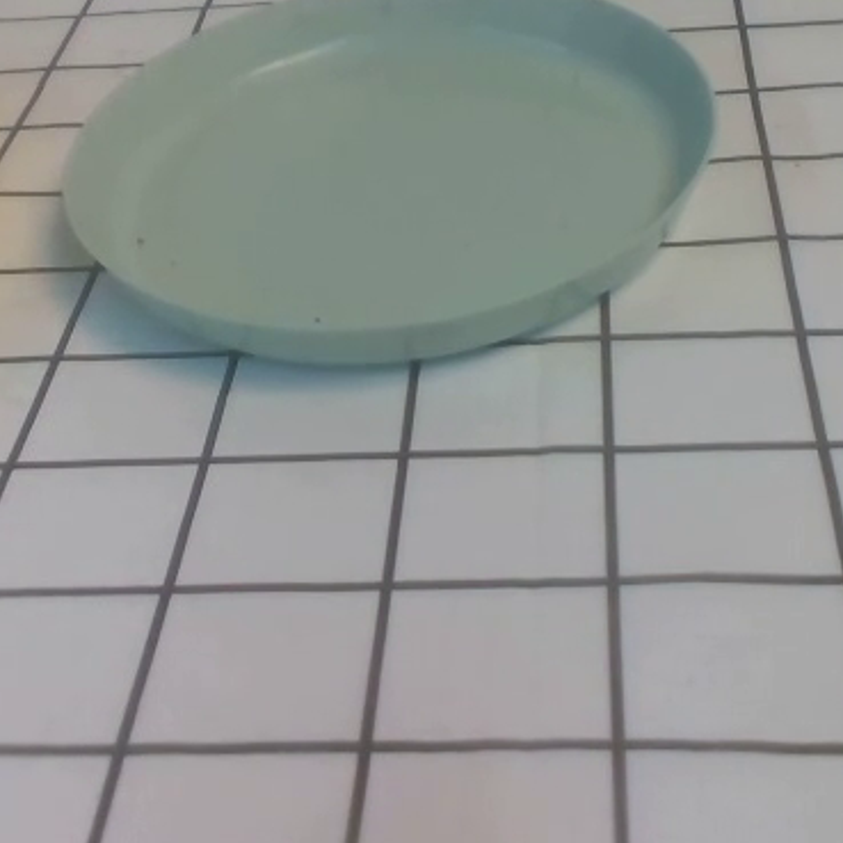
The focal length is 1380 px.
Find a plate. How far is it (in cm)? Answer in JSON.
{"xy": [387, 170], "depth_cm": 41.8}
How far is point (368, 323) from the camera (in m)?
0.363
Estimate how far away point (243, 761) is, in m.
0.268
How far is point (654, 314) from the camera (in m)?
0.363
